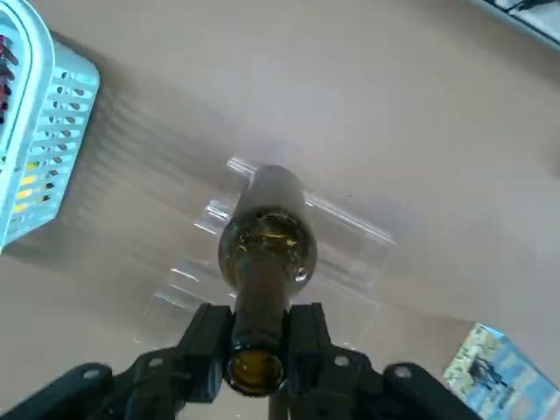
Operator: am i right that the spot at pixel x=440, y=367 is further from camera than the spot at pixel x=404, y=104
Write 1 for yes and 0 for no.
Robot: 1
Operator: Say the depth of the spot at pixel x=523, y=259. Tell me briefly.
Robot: Estimated at 566 mm.
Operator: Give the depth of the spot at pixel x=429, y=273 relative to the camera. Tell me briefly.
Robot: Maybe 568 mm.
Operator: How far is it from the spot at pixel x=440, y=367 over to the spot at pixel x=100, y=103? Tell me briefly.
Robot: Just about 720 mm.
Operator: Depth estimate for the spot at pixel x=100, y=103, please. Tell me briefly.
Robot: That's 495 mm.
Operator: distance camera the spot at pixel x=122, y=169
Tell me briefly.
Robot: Maybe 518 mm.
